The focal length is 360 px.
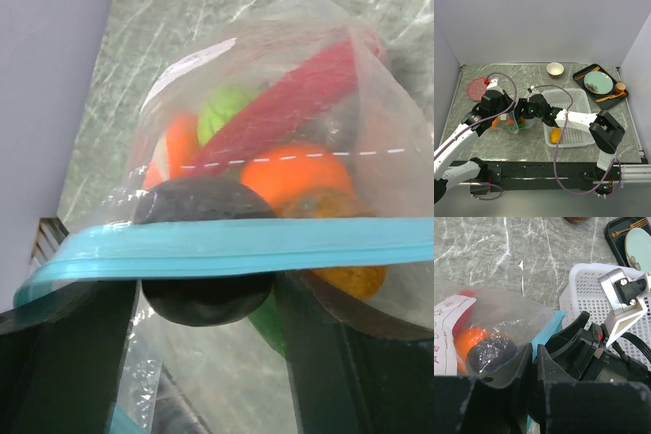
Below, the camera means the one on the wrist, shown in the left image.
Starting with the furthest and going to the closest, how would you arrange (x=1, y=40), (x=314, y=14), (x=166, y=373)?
(x=1, y=40)
(x=166, y=373)
(x=314, y=14)

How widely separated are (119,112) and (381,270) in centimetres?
36.9

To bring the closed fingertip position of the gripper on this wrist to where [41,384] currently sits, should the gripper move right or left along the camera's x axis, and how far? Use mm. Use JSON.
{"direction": "left", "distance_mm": 31}

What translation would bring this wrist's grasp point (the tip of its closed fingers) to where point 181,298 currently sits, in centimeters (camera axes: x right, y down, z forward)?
(-0.8, 1.1, -2.3)

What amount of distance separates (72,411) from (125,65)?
429 mm

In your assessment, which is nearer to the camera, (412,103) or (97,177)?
(412,103)

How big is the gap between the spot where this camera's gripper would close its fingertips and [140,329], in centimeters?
27.2

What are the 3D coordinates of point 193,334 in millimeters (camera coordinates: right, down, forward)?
(-22, 113, 341)

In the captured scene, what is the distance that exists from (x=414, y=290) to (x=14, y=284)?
0.630 meters

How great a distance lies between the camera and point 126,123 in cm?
43.2

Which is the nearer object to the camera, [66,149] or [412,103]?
[412,103]

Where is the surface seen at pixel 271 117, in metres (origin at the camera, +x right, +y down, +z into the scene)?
(0.033, -0.060, 0.213)

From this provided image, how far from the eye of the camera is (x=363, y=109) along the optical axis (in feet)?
0.688

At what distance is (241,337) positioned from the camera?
0.300 metres

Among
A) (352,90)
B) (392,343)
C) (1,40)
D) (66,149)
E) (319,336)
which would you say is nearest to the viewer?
(392,343)

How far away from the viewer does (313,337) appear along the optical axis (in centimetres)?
9.2

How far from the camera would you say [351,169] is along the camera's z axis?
202mm

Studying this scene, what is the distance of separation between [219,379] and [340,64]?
269mm

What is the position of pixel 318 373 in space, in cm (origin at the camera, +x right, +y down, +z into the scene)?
(2.5, 3.8, 8.6)

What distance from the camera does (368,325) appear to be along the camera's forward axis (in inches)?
2.88

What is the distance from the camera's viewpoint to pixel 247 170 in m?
0.202

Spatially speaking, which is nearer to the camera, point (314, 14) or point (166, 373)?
point (314, 14)

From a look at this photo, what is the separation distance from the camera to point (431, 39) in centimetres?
20.6

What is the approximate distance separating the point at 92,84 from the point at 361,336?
518mm

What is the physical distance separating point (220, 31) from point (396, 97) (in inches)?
7.03

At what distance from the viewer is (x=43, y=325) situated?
0.243ft

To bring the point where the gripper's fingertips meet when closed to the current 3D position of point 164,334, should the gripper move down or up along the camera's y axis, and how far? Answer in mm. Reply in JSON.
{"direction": "down", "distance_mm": 105}
